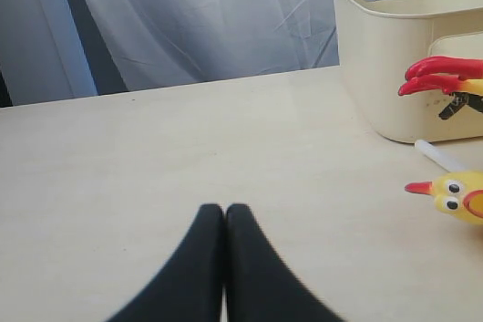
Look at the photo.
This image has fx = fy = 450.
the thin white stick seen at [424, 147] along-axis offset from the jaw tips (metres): 0.316
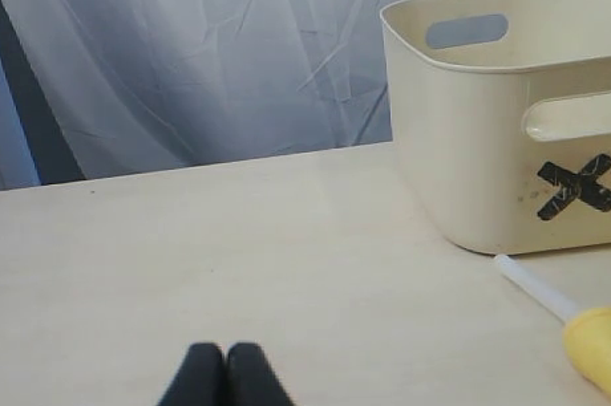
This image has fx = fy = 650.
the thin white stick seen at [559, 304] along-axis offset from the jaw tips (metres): 0.268
